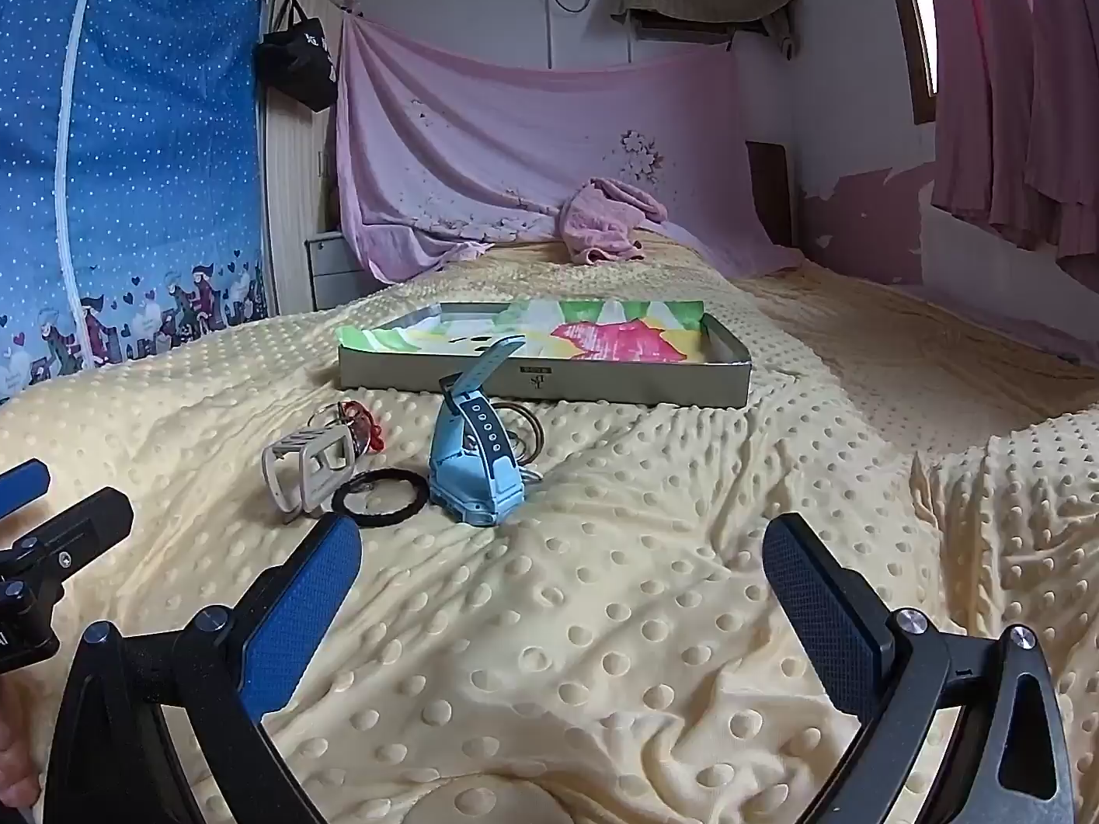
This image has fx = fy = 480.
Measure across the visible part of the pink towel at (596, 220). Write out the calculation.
Physical size ~ 34.0 cm
Endpoints: (558, 220), (664, 220)
Apparent size = 664 - 558 = 106 px
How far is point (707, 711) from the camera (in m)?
0.121
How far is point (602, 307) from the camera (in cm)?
57.2
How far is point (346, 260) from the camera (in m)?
1.522
